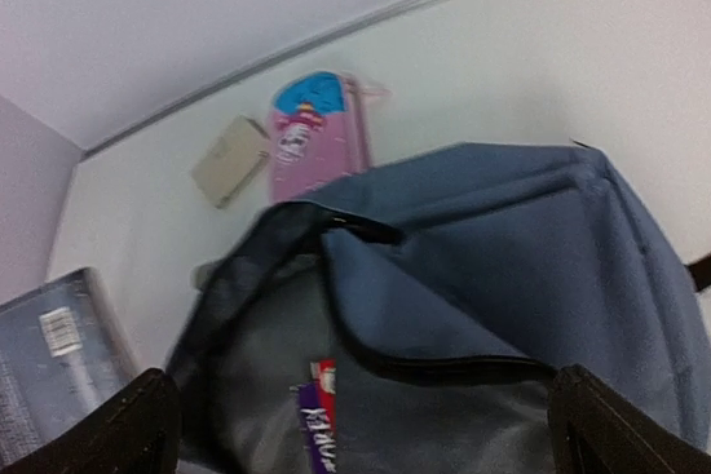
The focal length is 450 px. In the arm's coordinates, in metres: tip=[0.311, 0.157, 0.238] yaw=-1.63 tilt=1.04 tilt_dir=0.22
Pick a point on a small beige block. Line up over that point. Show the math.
Small beige block: at (229, 162)
Going straight down, the gripper lands at: (483, 392)
Offset right in the picture ≈ -0.286 m
Offset up in the picture ≈ 0.258 m
Picture right, in the arm's axes = (cos(yaw), sin(yaw)) = (cos(-1.63), sin(-1.63)) = (-0.059, -0.998)
Picture up, in the arm's axes = (-sin(yaw), cos(yaw)) = (0.998, -0.059)
Move = offset right * picture right + offset up * picture up = -0.286 * (-0.059, -0.998) + 0.258 * (0.998, -0.059) = (0.274, 0.270) m
Target = tip + move = (0.311, 0.157) + (0.274, 0.270) = (0.585, 0.427) m
Distance to move = sqrt(0.274^2 + 0.270^2) = 0.385 m
Lined up to begin with (within 0.02 m)? 0.385 >= 0.02, so no
